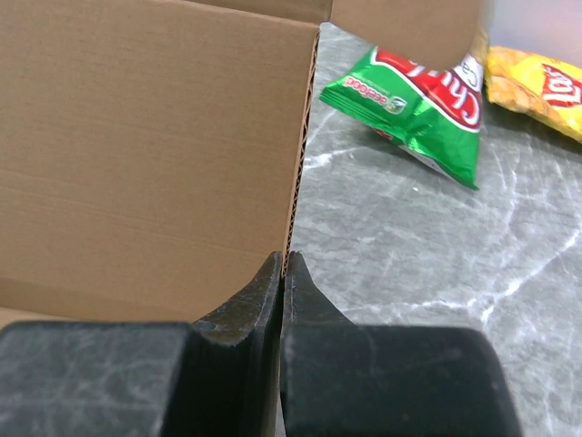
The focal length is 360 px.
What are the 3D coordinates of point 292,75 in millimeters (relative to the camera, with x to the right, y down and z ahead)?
(-2, -51, 128)

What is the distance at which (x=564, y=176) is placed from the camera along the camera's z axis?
0.403 metres

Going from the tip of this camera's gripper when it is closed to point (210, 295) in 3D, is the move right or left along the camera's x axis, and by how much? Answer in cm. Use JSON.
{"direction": "left", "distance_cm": 4.7}

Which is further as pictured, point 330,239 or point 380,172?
point 380,172

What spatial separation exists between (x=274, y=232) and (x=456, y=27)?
0.113 meters

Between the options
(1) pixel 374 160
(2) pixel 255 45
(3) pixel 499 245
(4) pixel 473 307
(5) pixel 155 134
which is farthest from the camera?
(1) pixel 374 160

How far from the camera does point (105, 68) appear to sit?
13.7 centimetres

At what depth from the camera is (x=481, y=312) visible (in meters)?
0.314

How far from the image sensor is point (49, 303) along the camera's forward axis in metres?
0.248

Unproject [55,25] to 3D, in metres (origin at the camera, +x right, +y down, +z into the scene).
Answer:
(-0.089, -0.070, 0.130)

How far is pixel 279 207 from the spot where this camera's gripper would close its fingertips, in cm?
2.8

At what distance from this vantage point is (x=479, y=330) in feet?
1.002

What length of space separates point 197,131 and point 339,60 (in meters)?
0.381

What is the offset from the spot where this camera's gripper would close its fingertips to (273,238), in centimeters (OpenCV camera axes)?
(-0.7, -0.8, 2.8)

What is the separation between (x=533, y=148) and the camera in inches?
16.59

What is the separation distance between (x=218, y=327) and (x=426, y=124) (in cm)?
31.9

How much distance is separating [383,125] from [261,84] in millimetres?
239

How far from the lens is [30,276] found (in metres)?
0.230

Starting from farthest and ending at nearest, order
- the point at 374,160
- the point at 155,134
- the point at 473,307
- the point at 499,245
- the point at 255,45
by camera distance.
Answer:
the point at 374,160
the point at 499,245
the point at 473,307
the point at 155,134
the point at 255,45

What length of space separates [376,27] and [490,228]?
0.313 m

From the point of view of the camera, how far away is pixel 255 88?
0.133 m

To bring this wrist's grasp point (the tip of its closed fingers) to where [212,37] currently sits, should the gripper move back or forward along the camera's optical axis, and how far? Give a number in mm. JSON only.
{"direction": "back", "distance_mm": 26}

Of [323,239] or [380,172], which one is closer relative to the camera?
[323,239]

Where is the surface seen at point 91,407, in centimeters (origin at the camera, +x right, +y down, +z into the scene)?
(-1.7, 1.6, 3.0)

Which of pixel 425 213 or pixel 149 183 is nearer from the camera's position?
pixel 149 183

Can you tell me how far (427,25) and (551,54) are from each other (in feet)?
1.661

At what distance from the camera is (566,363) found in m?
0.297
